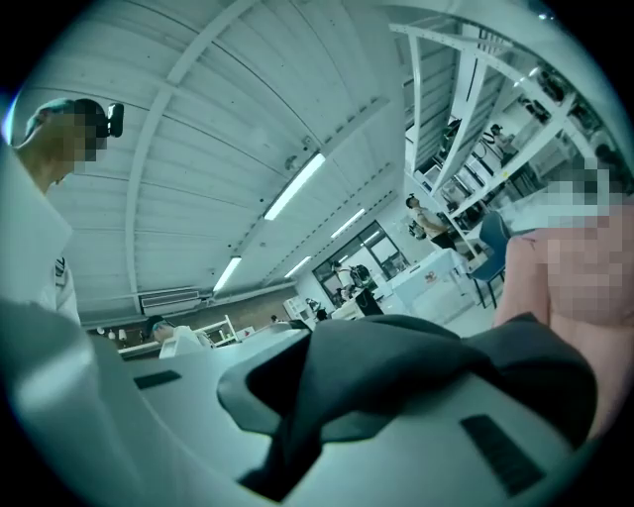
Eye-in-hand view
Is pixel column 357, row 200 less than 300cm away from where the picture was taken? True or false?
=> false
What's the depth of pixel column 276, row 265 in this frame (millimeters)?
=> 4865mm
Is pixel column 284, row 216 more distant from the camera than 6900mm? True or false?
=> false
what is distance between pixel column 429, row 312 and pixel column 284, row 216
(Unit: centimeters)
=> 315.3cm
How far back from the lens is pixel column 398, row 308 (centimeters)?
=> 313.0cm
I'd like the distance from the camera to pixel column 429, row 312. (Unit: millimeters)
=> 1976mm
